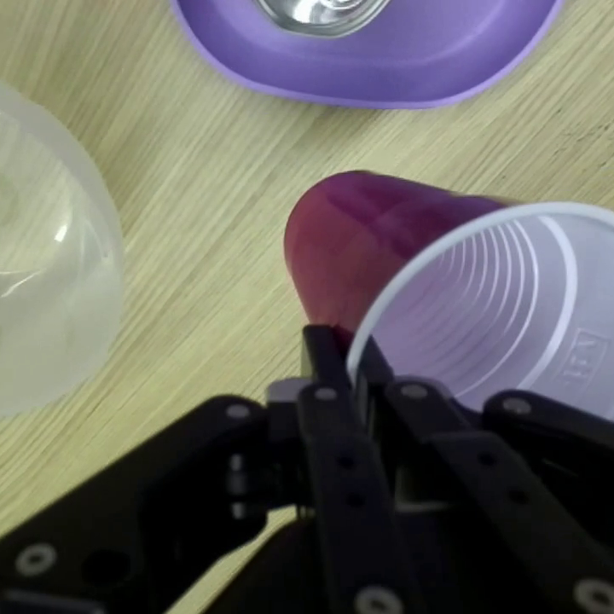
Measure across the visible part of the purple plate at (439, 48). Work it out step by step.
Physical span ≈ 15.6 cm
Edge pixels: (202, 54), (527, 54)
Apparent span = 527 - 202 = 325 px
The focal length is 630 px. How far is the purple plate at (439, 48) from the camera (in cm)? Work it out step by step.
Distance from the camera = focal length · physical span / apparent span = 630 · 15.6 / 325 = 30.2 cm
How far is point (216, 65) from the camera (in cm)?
31.0
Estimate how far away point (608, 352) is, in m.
0.175
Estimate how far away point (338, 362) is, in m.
0.146
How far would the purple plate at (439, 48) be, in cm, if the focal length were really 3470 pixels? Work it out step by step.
Distance from the camera = focal length · physical span / apparent span = 3470 · 15.6 / 325 = 166.6 cm
